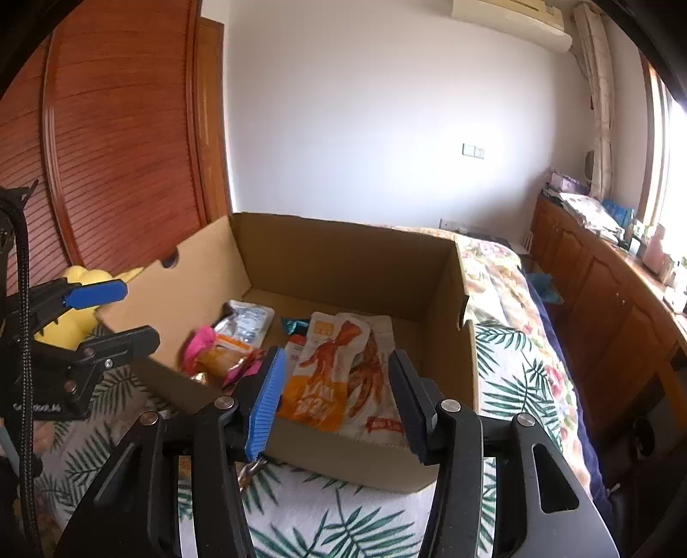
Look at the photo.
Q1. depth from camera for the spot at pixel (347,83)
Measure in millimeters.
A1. approximately 1436 mm

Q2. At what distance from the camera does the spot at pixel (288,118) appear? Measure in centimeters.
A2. approximately 167.3 cm

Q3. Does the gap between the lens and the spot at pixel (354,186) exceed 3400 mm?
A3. no

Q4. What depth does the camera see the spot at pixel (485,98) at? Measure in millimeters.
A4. approximately 1243 mm

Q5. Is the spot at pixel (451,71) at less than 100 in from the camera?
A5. yes

